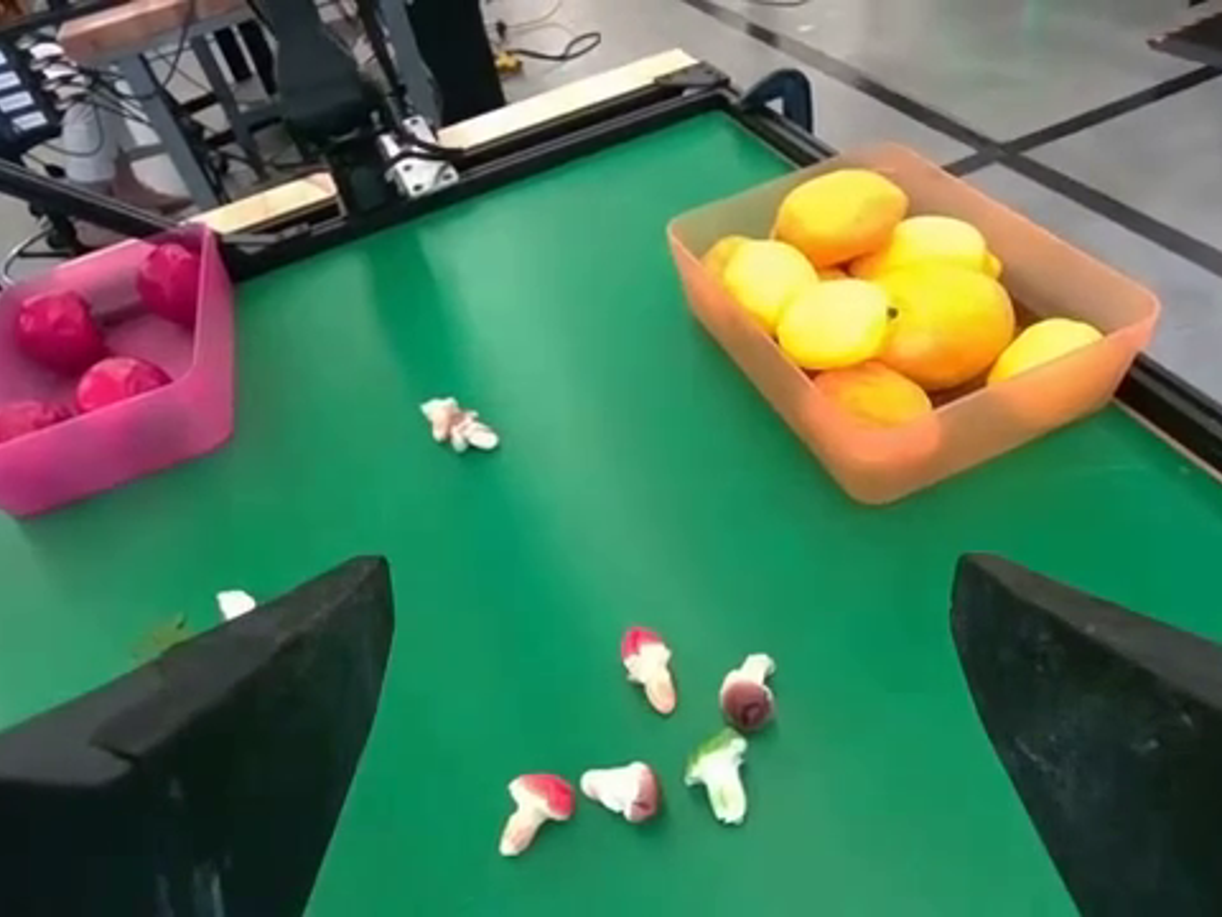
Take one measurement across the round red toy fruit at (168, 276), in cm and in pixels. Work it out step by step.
True size ≈ 6.6 cm
Edge pixels: (168, 243), (168, 319)
Size in the image = 319 − 243 = 76 px
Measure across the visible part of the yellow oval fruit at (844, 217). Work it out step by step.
True size ≈ 6.5 cm
Edge pixels: (797, 187), (885, 244)
Size in the image = √((885 − 797)² + (244 − 187)²) = 105 px
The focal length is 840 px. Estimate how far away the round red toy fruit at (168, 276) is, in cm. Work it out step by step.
Depth = focal length × true size ÷ size in the image = 840 × 6.6 ÷ 76 = 72.9 cm
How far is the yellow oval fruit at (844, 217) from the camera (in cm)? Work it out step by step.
Depth = focal length × true size ÷ size in the image = 840 × 6.5 ÷ 105 = 52.0 cm
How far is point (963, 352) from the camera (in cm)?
46.2
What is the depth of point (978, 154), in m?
2.388
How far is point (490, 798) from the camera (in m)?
0.383
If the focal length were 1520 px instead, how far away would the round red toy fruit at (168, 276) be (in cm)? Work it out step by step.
Depth = focal length × true size ÷ size in the image = 1520 × 6.6 ÷ 76 = 132.0 cm
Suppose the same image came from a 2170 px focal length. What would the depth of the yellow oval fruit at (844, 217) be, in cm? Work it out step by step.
Depth = focal length × true size ÷ size in the image = 2170 × 6.5 ÷ 105 = 134.3 cm
